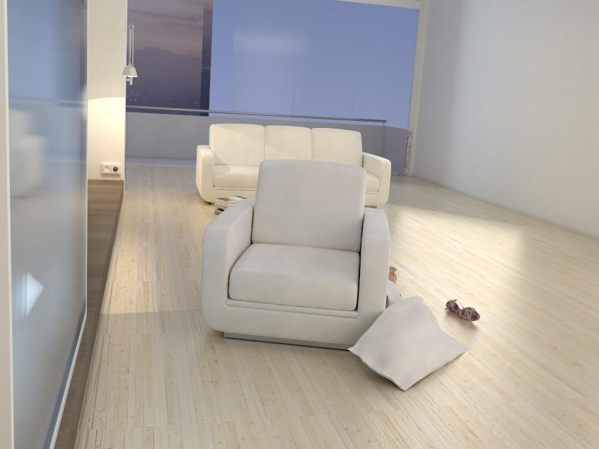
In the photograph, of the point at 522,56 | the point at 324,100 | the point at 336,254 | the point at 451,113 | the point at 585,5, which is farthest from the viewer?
the point at 324,100

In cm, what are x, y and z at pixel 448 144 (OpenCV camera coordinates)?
(224, -120, 941)

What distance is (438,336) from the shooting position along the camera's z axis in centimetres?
308

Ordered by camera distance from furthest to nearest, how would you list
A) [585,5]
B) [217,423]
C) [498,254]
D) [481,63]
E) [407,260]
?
[481,63]
[585,5]
[498,254]
[407,260]
[217,423]

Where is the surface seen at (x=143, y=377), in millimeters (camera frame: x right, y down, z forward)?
(-667, 654, 2700)

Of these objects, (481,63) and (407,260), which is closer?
(407,260)

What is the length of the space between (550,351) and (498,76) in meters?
5.58

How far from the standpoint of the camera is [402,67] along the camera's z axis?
33.6ft

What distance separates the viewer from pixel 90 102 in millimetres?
6806

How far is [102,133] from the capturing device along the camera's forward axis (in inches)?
272

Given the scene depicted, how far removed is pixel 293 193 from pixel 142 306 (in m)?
1.07

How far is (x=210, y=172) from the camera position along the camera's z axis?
6706 mm

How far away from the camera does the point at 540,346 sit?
3.35 m

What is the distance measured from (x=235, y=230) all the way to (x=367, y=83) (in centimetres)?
749

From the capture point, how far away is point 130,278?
13.3 feet

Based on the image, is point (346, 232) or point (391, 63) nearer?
point (346, 232)

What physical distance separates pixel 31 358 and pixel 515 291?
3558 millimetres

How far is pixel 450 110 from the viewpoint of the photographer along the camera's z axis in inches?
368

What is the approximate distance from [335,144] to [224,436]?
563 cm

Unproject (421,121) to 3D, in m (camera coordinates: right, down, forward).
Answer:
(2.01, -1.71, 10.32)

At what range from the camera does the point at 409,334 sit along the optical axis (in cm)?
293

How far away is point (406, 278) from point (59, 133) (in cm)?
309
